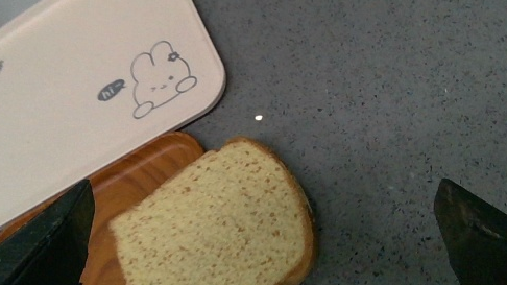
**Going by the picture from the wrist, should the gripper shift up or shift down to point at the plain speckled tan-brown bread slice?**
Down, in its own frame.

**quick check: the plain speckled tan-brown bread slice left or right of the tool tip**
The answer is left.

